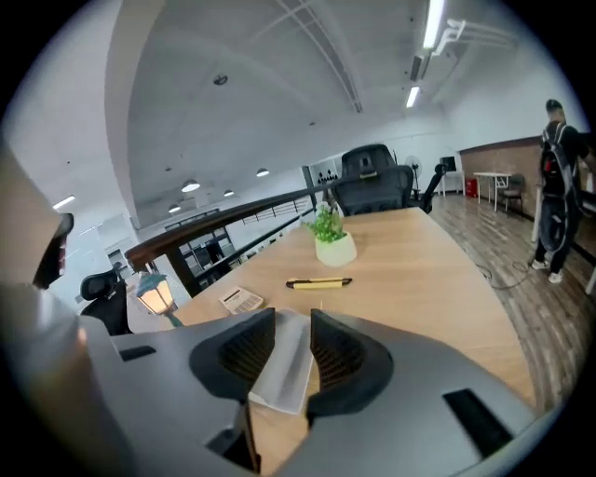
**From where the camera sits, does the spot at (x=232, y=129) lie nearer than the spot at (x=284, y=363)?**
nope

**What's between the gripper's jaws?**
A pale, translucent flat item

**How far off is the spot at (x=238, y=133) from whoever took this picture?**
about 3.4m

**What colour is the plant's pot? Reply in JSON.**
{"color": "pale cream"}

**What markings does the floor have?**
The floor has a wood-plank pattern in greyish-brown tones.

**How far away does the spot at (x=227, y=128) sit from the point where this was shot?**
about 3.0m

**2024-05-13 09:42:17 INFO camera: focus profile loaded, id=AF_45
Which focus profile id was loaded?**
AF_45

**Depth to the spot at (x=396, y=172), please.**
about 0.6m

